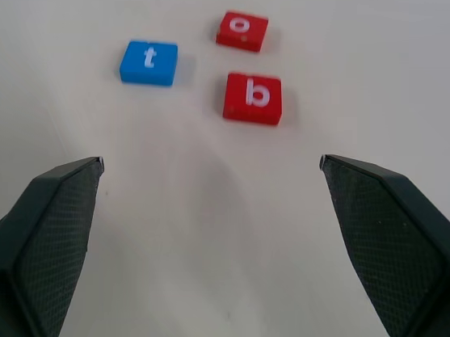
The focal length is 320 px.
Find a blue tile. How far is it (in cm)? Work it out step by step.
Pixel: (149, 62)
Opposite edges: (122, 60), (176, 65)
Apparent size = √((176 - 122)² + (65 - 60)²) = 54 px
Actual size ≈ 3.3 cm
Depth = focal length · actual size / apparent size = 320 · 3.3 / 54 = 19.6 cm
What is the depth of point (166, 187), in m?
0.158
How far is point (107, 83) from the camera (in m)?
0.197
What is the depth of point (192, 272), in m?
0.133
